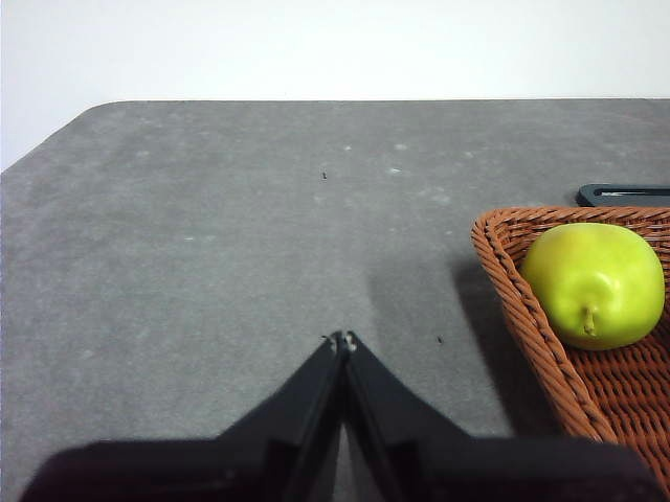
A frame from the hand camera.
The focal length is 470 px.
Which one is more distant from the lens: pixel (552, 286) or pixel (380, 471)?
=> Pixel (552, 286).
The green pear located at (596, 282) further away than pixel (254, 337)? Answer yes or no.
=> No.
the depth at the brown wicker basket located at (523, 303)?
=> 231 mm.
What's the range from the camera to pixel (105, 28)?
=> 654 mm.
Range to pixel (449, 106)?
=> 710 mm.
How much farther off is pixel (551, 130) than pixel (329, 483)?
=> 519 mm.
